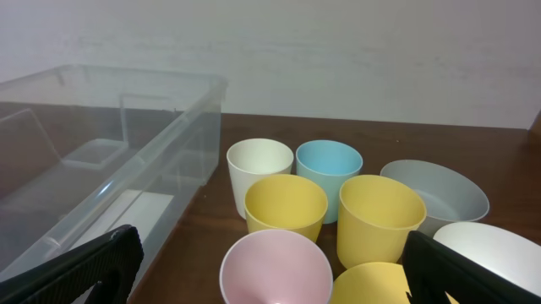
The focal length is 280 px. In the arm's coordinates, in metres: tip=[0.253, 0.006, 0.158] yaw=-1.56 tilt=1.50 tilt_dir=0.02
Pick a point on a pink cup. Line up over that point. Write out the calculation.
Pink cup: pixel (275, 270)
Going straight down, the gripper lands: below the picture
Gap right in the picture ≈ 0.003 m
Gap up in the picture ≈ 0.087 m
Picture right, in the arm's axes = (cos(yaw), sin(yaw)) = (cos(-1.56), sin(-1.56)) = (0.011, -1.000)
Picture up, in the arm's axes = (-sin(yaw), cos(yaw)) = (1.000, 0.011)
Move = gap right × picture right + gap up × picture up = 0.003 × (0.011, -1.000) + 0.087 × (1.000, 0.011) = (0.087, -0.002) m
Goal = tip + move = (0.253, 0.006) + (0.087, -0.002) = (0.340, 0.004) m
Length of the move = √(0.087² + (-0.002)²) = 0.087 m
Lined up to begin with (within 0.02 m)? 0.087 ≥ 0.02, so no
